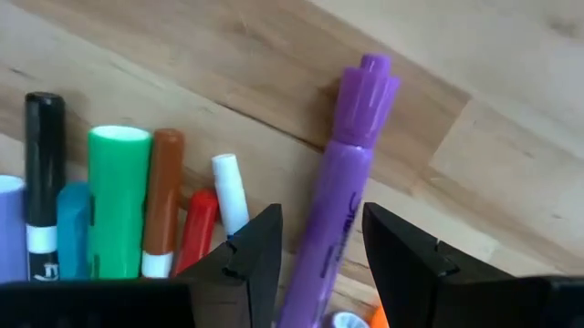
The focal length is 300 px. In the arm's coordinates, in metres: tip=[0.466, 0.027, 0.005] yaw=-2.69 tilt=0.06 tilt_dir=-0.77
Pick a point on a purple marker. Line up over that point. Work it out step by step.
Purple marker: pixel (338, 197)
Going straight down, the gripper lands at: (326, 214)
Offset right in the image ~ 0.003 m
Offset up in the image ~ 0.009 m
Image right, in the arm's axes = (cos(yaw), sin(yaw)) = (cos(-2.69), sin(-2.69)) = (-0.900, -0.436)
Image up, in the arm's axes = (-sin(yaw), cos(yaw)) = (0.436, -0.900)
Move = offset right * image right + offset up * image up = 0.003 * (-0.900, -0.436) + 0.009 * (0.436, -0.900) = (0.001, -0.009) m
Goal = tip + move = (0.466, 0.027) + (0.001, -0.009) = (0.467, 0.018) m
Length of the move = sqrt(0.001**2 + (-0.009)**2) = 0.009 m
Lined up before moving (within 0.02 m)? 0.009 < 0.02, so yes
